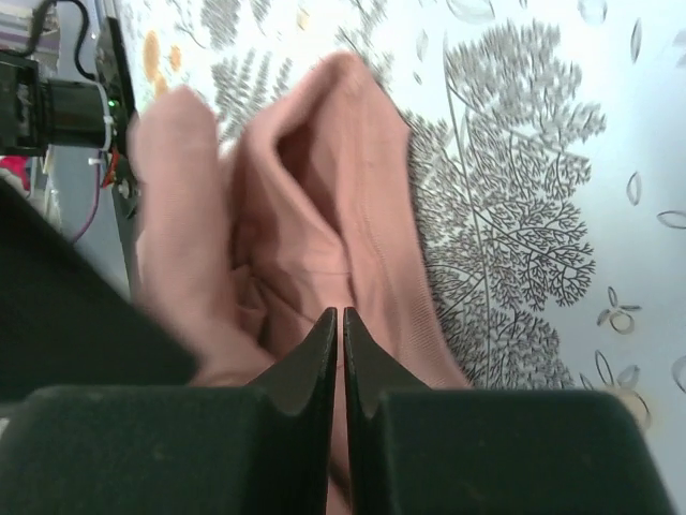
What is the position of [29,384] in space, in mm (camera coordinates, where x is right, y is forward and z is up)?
(-74, 98, -29)

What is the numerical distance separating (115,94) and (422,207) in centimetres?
37.7

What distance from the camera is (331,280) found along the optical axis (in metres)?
0.178

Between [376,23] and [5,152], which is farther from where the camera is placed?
[5,152]

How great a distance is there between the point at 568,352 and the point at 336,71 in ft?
0.436

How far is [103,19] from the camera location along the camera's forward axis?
16.99 inches

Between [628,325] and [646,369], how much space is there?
1.2 cm

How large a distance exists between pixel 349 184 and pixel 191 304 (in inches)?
2.99

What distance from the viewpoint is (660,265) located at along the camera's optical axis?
4.15 inches

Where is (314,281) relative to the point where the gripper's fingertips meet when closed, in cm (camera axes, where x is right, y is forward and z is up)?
(-1.1, 3.3, 1.1)

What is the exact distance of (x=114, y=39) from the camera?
0.412 meters

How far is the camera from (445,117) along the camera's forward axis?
5.81 inches

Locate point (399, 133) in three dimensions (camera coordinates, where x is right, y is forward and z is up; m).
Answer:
(0.021, 0.158, 0.048)

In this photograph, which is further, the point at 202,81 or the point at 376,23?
the point at 202,81

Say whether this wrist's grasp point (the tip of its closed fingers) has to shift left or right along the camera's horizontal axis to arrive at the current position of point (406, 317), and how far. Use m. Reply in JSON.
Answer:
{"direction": "right", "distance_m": 0.025}

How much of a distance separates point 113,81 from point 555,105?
436 millimetres

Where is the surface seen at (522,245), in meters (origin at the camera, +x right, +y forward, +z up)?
(0.056, 0.131, 0.005)

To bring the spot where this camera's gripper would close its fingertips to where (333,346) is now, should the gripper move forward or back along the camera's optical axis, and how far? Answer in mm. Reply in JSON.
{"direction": "back", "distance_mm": 40}

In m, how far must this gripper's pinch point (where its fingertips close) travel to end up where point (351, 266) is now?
0.030

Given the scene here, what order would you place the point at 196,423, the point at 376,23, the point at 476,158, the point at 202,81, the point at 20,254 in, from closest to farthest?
1. the point at 196,423
2. the point at 20,254
3. the point at 476,158
4. the point at 376,23
5. the point at 202,81

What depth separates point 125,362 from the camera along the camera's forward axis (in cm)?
11.3

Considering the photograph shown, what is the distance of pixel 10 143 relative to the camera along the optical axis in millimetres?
344

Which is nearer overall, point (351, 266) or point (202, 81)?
point (351, 266)

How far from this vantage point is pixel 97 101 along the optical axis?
0.395 m

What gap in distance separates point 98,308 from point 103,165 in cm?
45.6

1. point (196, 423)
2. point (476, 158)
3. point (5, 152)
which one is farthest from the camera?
point (5, 152)

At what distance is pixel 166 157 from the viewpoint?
153mm
